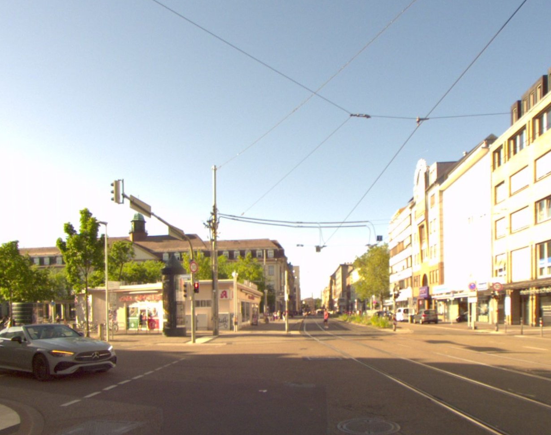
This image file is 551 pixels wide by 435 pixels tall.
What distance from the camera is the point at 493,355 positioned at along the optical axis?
13.0m

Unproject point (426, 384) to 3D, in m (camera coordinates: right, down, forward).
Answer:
(3.22, 3.51, 8.18)

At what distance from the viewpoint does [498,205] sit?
3832cm

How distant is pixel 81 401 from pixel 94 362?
87.9 inches

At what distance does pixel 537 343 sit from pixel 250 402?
16.3 meters

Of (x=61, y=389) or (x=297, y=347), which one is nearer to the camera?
(x=61, y=389)

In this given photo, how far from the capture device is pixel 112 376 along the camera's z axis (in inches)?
401

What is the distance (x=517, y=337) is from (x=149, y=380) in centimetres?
2088

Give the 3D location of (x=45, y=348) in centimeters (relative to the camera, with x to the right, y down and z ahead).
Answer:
(-566, 315, 943)

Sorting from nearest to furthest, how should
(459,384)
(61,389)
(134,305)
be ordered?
(459,384)
(61,389)
(134,305)

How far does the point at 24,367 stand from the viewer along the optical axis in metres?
9.46

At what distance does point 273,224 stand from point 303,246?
2.45m

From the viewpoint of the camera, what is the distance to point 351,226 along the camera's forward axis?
26598 mm

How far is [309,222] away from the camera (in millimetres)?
25991

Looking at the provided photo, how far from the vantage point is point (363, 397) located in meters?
7.06

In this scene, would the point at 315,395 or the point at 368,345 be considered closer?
the point at 315,395

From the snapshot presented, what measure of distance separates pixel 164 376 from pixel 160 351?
268 inches

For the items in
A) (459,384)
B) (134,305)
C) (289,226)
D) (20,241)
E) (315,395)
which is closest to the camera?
(315,395)

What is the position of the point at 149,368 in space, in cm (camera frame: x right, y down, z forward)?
(-385, 452, 1164)

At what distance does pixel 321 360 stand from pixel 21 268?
28.4 m

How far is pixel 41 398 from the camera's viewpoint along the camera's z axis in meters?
7.74

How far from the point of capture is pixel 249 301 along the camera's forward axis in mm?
42642
